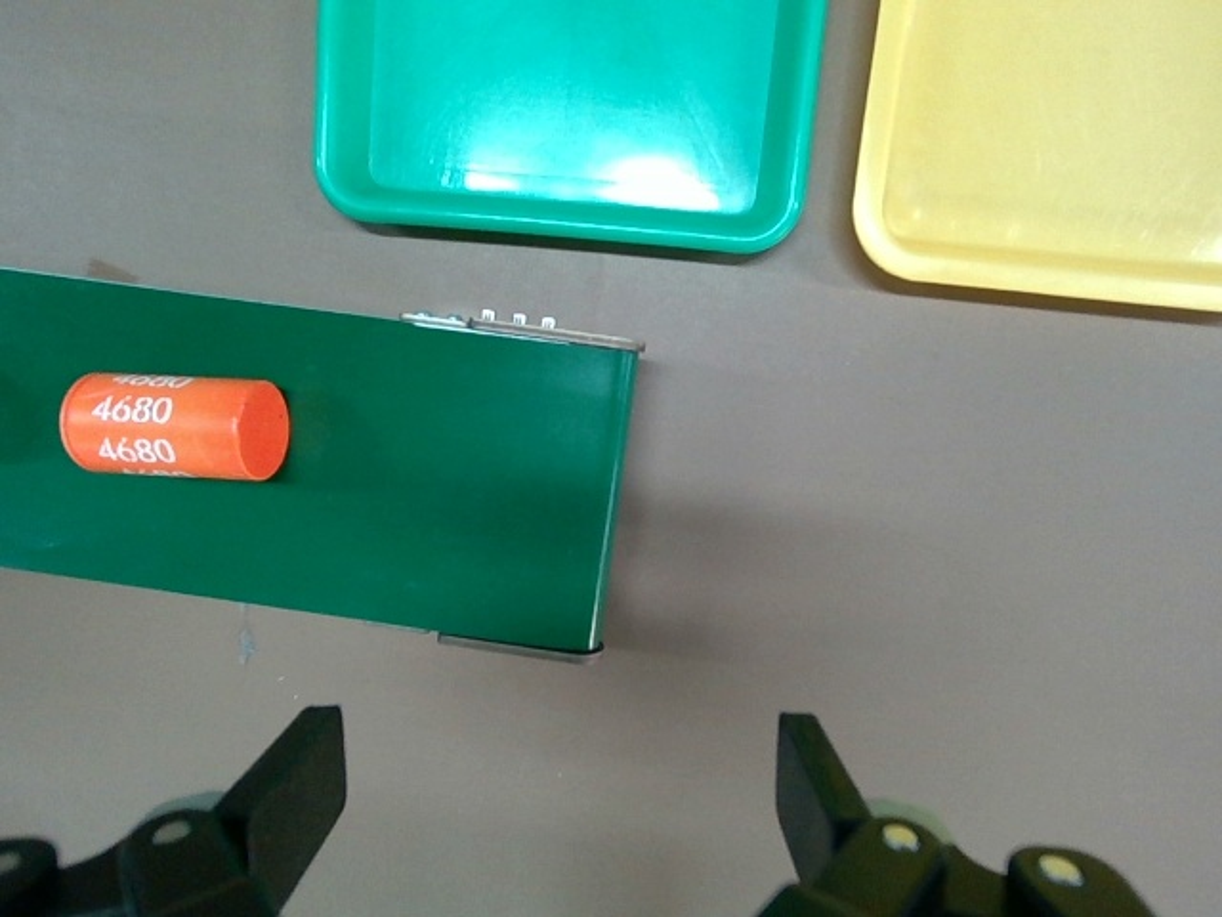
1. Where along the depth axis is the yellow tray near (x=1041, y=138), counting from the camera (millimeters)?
Depth: 381 mm.
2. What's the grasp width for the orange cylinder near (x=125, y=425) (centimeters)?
It measures about 4.3 cm.
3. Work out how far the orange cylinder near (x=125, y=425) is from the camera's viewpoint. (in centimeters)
Around 31.9 cm.
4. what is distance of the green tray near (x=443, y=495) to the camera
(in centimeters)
Roughly 35.4 cm from the viewpoint.
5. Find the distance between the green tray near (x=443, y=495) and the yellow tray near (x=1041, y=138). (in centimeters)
Roughly 35.6 cm.
